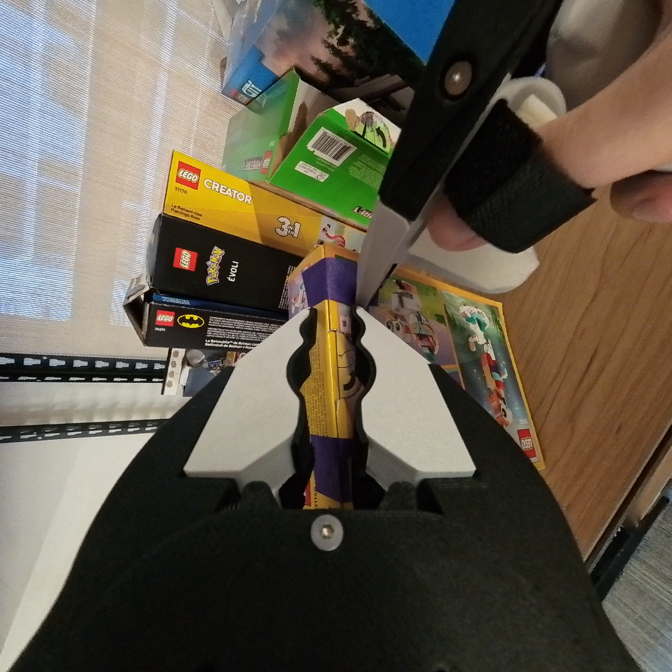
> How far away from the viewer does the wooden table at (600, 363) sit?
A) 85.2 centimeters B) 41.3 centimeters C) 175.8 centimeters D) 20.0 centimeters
D
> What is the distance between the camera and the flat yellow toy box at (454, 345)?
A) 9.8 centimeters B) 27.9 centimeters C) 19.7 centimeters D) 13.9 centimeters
C
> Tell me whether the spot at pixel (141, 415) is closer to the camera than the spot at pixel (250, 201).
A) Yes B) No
B
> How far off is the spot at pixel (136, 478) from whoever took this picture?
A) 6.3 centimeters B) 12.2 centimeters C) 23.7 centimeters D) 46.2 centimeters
A
